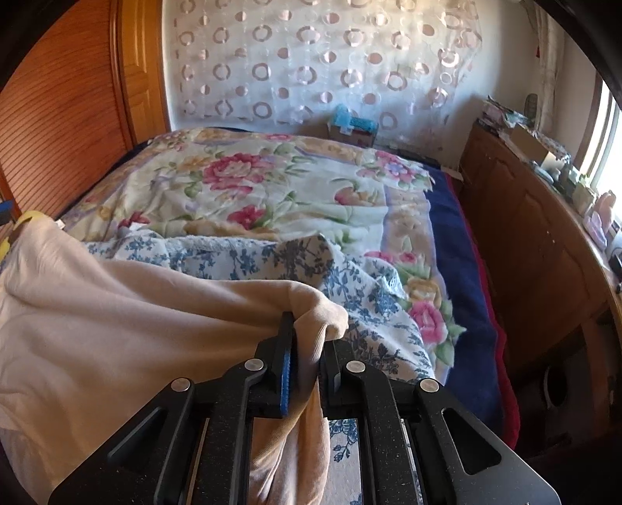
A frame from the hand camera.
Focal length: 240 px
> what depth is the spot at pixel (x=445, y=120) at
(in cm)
around 128.2 cm
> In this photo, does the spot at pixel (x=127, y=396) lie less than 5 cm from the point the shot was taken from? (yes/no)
no
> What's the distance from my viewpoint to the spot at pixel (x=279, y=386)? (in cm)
around 7.1 cm
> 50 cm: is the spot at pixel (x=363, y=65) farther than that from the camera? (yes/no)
yes
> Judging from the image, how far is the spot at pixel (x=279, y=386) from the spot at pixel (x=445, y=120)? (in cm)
around 188.2 cm
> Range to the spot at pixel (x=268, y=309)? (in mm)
around 127 mm
